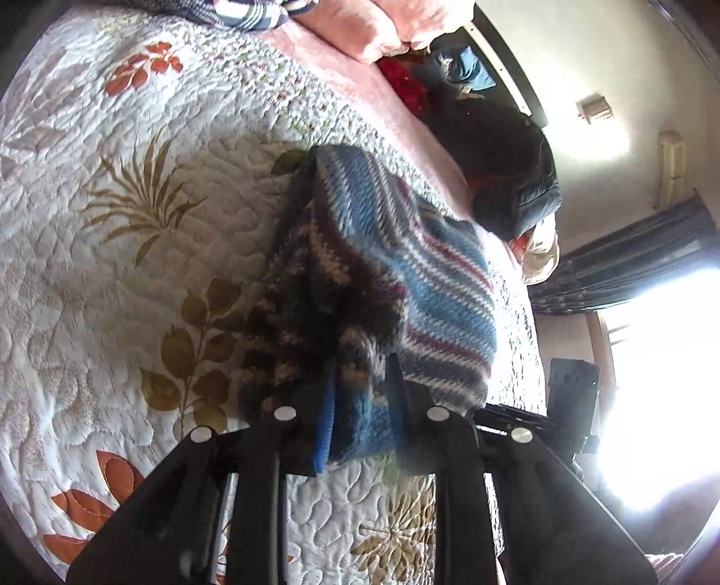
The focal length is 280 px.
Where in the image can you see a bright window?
(665, 383)

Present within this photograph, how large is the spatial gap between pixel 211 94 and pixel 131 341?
22.9 centimetres

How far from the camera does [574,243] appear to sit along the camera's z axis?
7.172 ft

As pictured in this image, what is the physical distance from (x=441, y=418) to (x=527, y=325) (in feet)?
2.843

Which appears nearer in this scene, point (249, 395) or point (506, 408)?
point (249, 395)

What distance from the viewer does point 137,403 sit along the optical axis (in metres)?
0.100

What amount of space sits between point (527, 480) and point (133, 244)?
0.206 m

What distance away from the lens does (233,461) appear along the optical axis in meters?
0.063

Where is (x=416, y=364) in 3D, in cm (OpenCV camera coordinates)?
(4.2, 5.0, 19.9)

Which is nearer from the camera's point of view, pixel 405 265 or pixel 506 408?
pixel 405 265

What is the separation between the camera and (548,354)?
209.4cm

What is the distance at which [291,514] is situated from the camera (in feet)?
0.446

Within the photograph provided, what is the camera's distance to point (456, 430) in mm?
69

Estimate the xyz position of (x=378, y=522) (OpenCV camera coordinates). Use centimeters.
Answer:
(1.5, 19.3, 17.8)

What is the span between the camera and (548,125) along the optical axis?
133.3cm

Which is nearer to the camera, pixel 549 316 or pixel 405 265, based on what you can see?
pixel 405 265

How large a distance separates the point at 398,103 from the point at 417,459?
0.770 meters

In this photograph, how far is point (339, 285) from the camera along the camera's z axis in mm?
149

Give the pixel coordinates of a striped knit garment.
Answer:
(405, 269)
